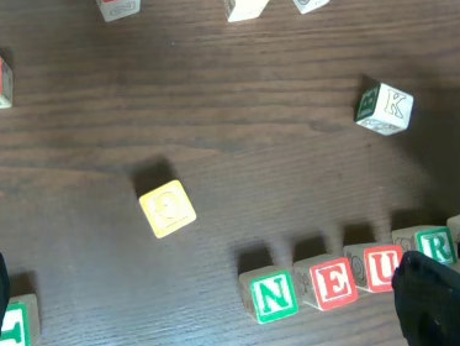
Operator: How much space is there between your fingertips and the yellow block @ (x=165, y=208) (centimetres)? No need to be exact.
Robot: 18 cm in a straight line.
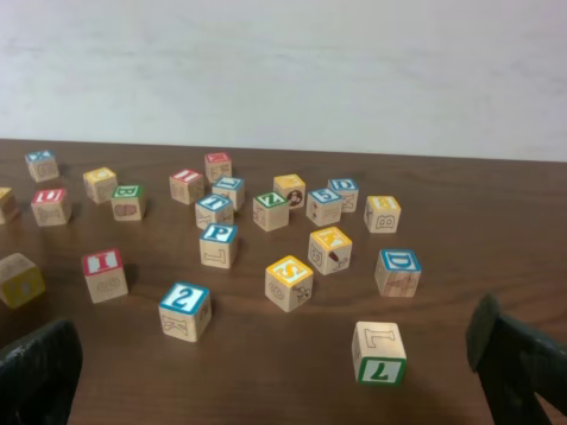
Operator: How much space is there between your fingertips and the green-edged block (centimetres)? No need to be exact.
Robot: 18 cm in a straight line.
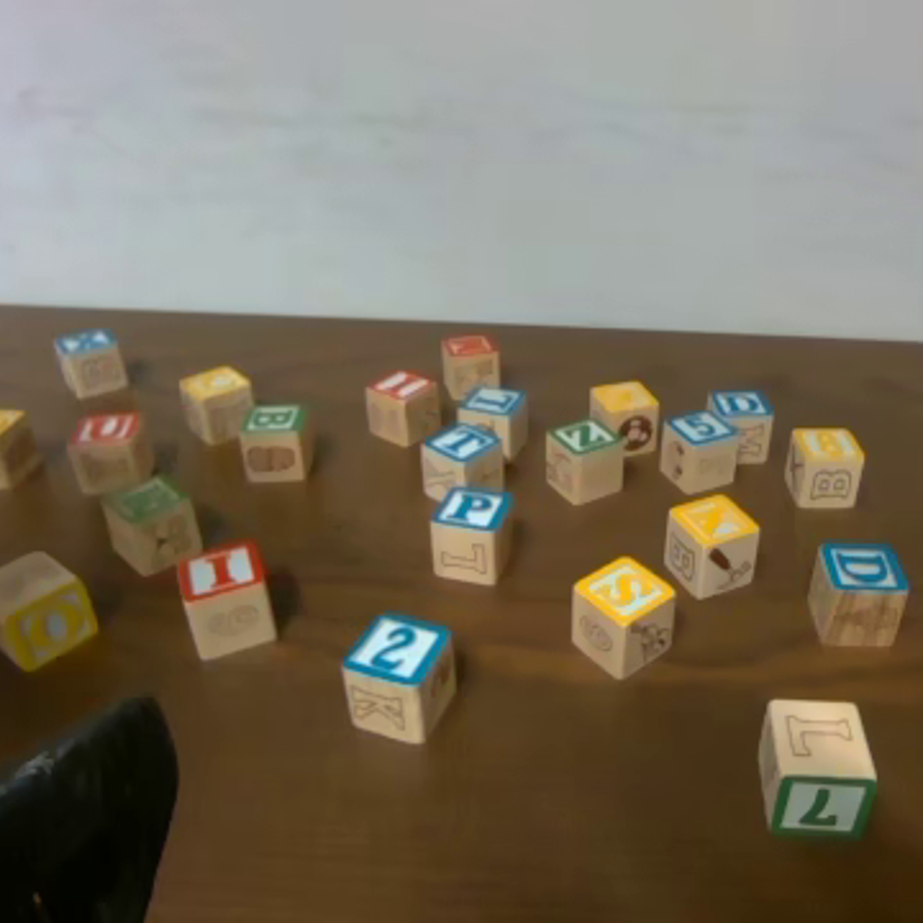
Operator: How much space is there between your fingertips and the yellow-faced cube (centimetres)? No need to be exact.
Robot: 21 cm in a straight line.
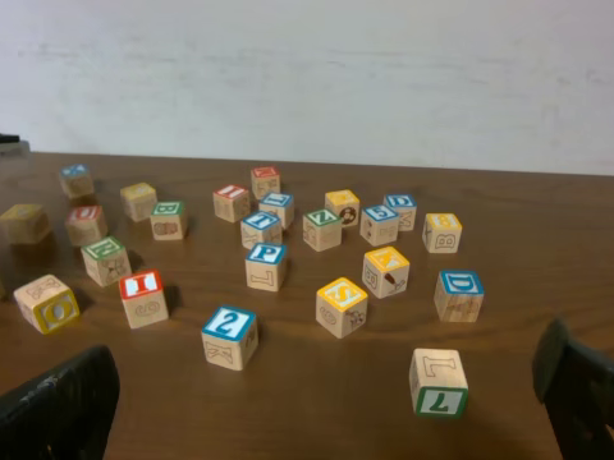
Operator: How much space is there between your fingertips and the green-lettered cube (centimetres)? No need to be exact.
Robot: 18 cm in a straight line.
